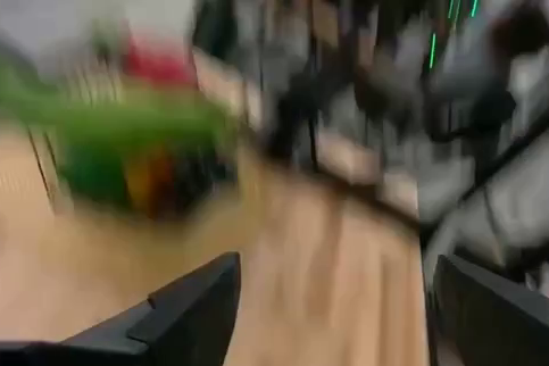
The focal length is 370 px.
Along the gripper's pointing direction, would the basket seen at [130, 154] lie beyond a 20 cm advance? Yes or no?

Yes

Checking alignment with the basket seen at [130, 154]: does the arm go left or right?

Left

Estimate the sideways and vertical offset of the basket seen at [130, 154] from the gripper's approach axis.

Left: 22.8 cm and down: 3.3 cm

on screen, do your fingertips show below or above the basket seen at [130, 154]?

Below

